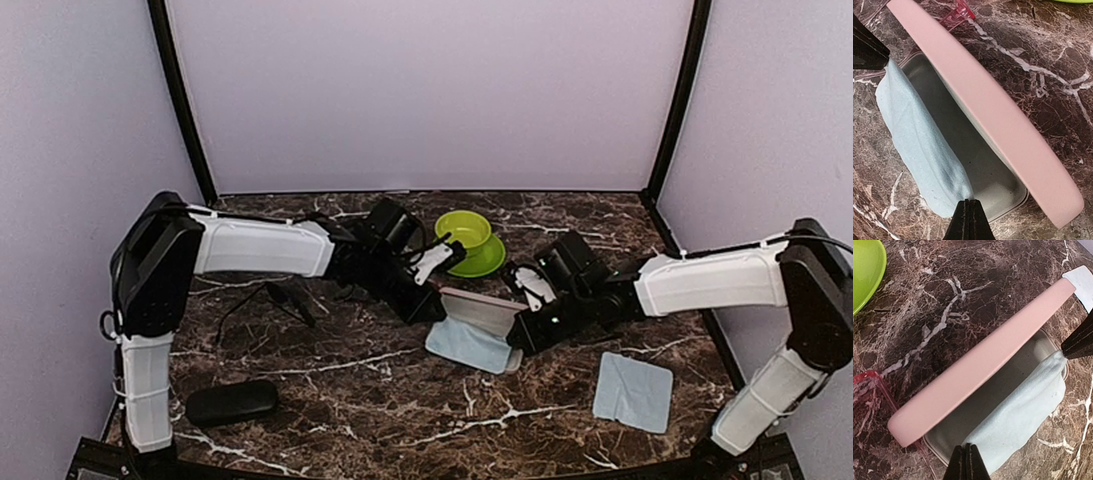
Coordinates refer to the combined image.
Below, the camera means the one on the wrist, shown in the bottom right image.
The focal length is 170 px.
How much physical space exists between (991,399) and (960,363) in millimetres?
94

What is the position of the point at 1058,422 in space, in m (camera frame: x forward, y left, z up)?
(0.177, -0.102, -0.073)

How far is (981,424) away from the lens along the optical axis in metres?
0.106

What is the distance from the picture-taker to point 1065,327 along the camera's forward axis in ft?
0.701

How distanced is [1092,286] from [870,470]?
17.87 inches

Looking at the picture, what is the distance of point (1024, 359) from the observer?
0.179 meters

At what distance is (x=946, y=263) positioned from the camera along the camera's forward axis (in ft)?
0.590

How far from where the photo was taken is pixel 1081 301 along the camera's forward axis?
0.798 feet

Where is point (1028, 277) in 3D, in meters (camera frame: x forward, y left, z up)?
(0.214, -0.080, 0.115)

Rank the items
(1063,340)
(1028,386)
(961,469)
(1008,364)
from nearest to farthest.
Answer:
(961,469) < (1028,386) < (1008,364) < (1063,340)

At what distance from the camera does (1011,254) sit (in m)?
0.217

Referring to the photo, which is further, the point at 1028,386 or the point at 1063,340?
the point at 1063,340

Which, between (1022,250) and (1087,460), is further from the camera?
(1022,250)

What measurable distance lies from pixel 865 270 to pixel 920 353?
0.362 ft

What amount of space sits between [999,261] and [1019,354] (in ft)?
0.429

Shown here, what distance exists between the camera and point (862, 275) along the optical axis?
13.8 cm

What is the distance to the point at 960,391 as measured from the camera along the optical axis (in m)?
0.070
